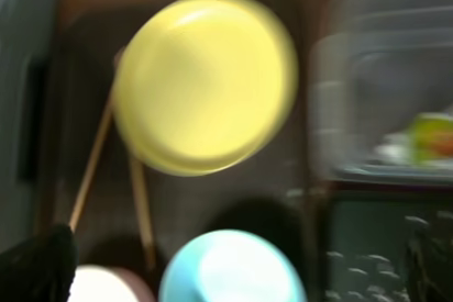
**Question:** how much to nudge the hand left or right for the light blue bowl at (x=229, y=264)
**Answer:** Left: 0.6 centimetres.

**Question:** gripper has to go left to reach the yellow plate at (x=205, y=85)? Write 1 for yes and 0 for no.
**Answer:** 1

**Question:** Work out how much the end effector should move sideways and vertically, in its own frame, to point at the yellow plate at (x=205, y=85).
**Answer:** Left: 3.3 centimetres, down: 4.6 centimetres.

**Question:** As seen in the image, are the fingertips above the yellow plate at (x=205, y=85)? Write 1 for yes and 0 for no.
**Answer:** 0.

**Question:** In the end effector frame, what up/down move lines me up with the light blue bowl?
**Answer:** Down: 18.7 centimetres.

